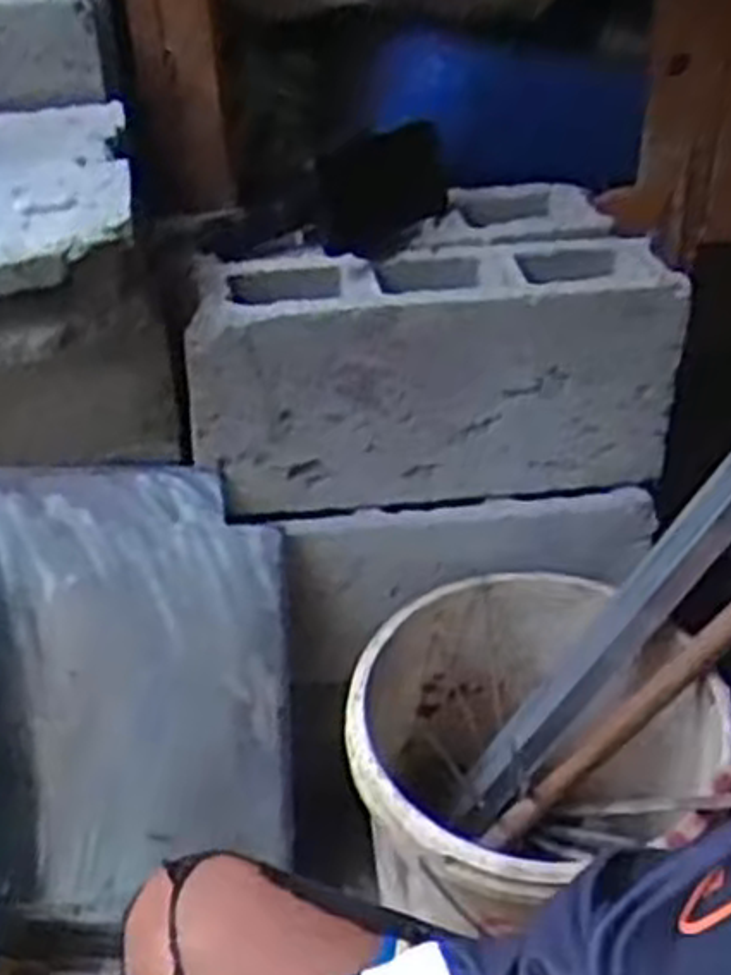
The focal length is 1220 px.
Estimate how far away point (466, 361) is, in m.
0.986
